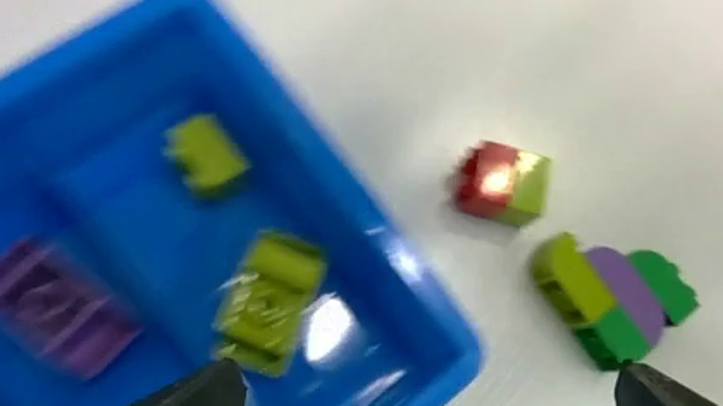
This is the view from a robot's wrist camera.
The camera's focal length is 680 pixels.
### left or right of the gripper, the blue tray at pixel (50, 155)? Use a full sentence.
To center on the blue tray at pixel (50, 155), the arm must translate left.

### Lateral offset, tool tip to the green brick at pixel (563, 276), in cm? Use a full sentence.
The horizontal offset in the image from the tool tip to the green brick at pixel (563, 276) is 6.2cm to the right.

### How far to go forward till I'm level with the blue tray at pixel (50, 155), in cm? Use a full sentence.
The along-axis distance from the fingertips to the blue tray at pixel (50, 155) works out to 15.4cm.

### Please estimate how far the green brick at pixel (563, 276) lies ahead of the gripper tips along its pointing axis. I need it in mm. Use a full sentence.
The forward offset of the green brick at pixel (563, 276) from the gripper's fingertips along the tool axis is 146mm.

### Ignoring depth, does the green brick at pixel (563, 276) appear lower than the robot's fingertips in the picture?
No.

